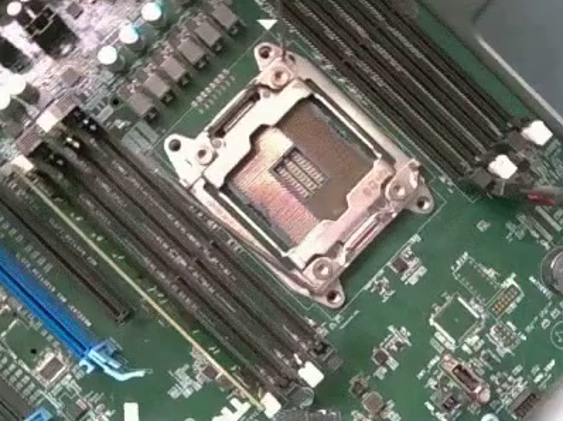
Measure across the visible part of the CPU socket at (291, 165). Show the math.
True size ≈ 8.4 cm
Opposite edges: (227, 105), (371, 241)
Size in pixels = √((371 - 227)² + (241 - 105)²) = 198 px
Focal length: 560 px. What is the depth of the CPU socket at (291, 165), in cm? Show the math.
Distance from the camera = focal length · true size / size in pixels = 560 · 8.4 / 198 = 23.8 cm
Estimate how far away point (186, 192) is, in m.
0.241
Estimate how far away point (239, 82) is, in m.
0.241
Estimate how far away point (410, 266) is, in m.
0.241
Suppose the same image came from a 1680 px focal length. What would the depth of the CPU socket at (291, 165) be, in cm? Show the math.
Distance from the camera = focal length · true size / size in pixels = 1680 · 8.4 / 198 = 71.3 cm
